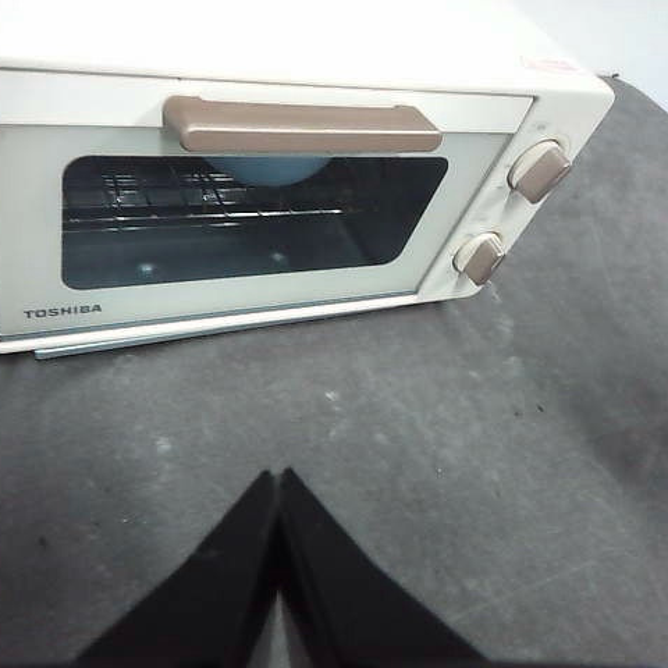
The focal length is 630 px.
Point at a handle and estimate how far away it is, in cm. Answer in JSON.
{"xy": [208, 125], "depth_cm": 26.0}
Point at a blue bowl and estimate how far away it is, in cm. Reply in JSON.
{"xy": [291, 173], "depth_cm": 33.9}
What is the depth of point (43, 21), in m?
0.254
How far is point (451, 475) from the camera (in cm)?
42.5
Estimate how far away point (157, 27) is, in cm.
27.7
